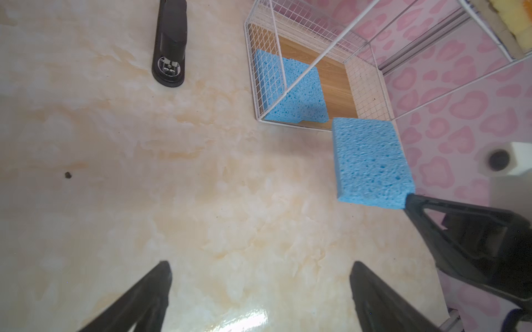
the light-blue sponge at [374, 175] breadth:
0.08 m.
